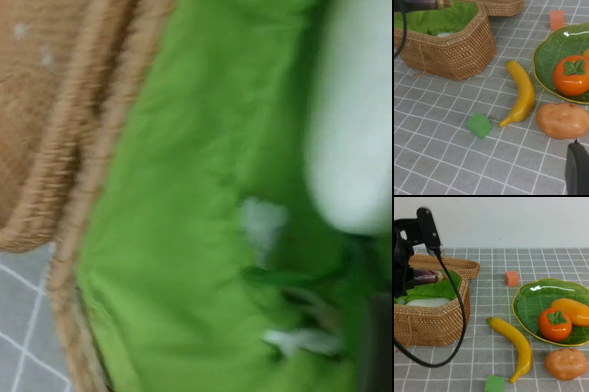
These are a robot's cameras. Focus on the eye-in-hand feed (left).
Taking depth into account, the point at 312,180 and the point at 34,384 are 11.2 inches apart.
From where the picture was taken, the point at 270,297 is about 12.3 inches away.
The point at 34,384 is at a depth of 18.4 inches.
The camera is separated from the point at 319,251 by 12.3 inches.
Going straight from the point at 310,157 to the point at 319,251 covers 2.3 inches.
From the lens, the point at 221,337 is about 11.6 inches away.
